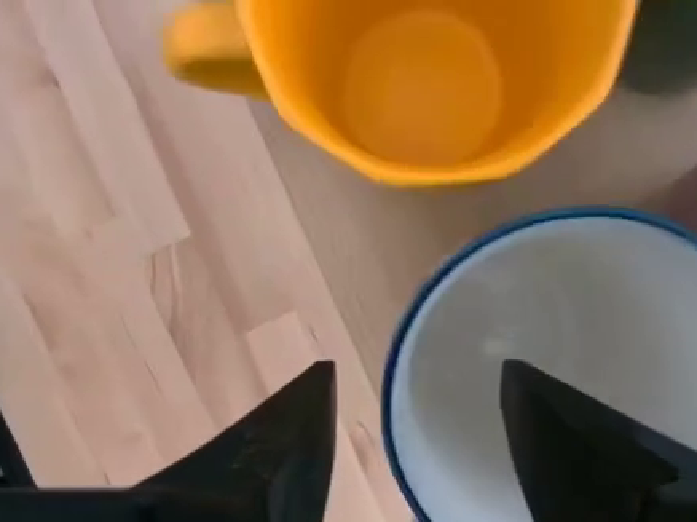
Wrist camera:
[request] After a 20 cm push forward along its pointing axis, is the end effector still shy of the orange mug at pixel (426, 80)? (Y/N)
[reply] N
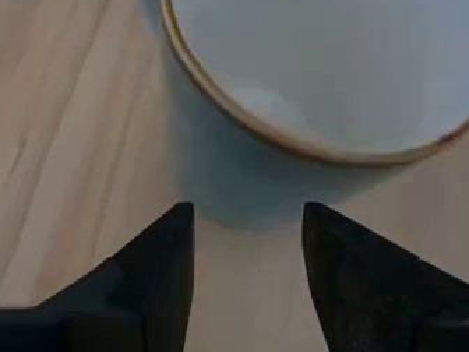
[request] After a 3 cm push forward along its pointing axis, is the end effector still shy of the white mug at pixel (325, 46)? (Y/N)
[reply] N
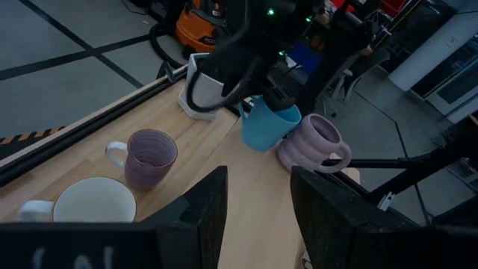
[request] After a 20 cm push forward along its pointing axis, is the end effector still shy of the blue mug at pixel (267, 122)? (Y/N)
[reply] Y
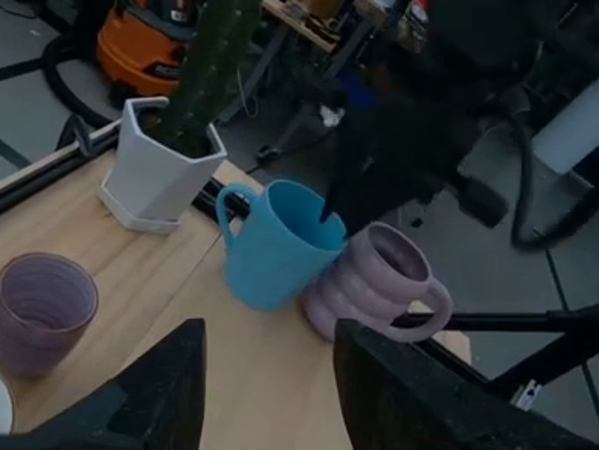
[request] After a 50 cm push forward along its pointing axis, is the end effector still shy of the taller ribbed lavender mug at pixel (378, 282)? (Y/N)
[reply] N
